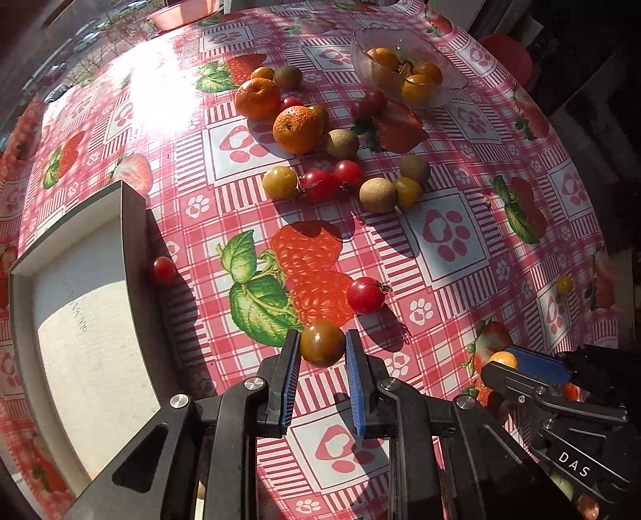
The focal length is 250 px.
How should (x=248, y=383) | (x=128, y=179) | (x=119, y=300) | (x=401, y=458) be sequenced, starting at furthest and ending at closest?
(x=128, y=179)
(x=119, y=300)
(x=248, y=383)
(x=401, y=458)

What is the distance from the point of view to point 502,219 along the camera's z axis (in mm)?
184

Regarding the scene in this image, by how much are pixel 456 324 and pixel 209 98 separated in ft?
0.959

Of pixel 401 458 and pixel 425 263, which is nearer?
pixel 401 458

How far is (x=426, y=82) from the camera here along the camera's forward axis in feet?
0.553

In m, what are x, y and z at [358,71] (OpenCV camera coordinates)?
(0.034, -0.190, 0.175)

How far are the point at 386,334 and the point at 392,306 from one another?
0.019 meters

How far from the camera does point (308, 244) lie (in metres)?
0.159

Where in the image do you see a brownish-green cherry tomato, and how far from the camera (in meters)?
(323, 344), 0.107 meters

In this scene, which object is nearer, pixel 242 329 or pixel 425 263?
pixel 242 329

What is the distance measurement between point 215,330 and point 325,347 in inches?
3.03

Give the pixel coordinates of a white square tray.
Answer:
[80, 312]

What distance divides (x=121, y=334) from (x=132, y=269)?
0.055 metres

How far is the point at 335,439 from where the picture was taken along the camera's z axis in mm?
136

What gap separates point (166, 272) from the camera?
5.20 inches

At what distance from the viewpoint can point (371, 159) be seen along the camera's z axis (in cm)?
17.8

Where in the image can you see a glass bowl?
(405, 68)

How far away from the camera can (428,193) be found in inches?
6.99

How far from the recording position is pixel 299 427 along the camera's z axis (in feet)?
0.444

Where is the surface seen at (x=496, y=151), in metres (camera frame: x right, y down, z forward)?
(0.196, -0.136, 0.203)
